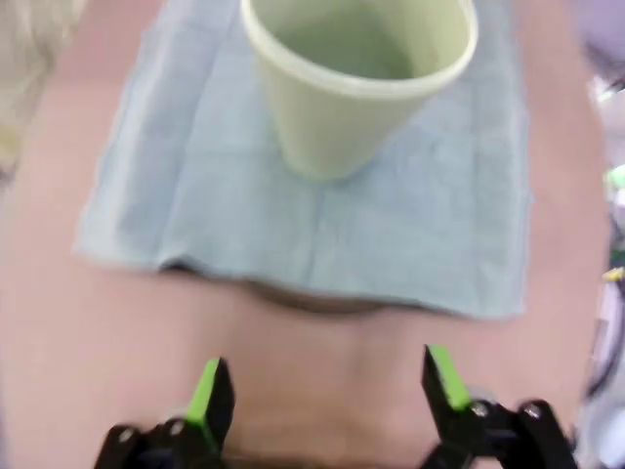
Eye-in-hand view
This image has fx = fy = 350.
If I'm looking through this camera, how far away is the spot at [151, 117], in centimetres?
The depth of the spot at [151, 117] is 23.6 centimetres.
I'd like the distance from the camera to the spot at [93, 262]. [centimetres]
The distance from the camera to the spot at [93, 262] is 25.0 centimetres.
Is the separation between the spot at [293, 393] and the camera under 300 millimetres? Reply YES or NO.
YES
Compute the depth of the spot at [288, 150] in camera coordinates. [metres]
The camera is separated from the spot at [288, 150] by 0.220 metres.
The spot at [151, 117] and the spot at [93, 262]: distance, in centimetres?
The distance separating the spot at [151, 117] and the spot at [93, 262] is roughly 12.5 centimetres.
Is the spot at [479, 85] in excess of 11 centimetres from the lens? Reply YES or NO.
YES
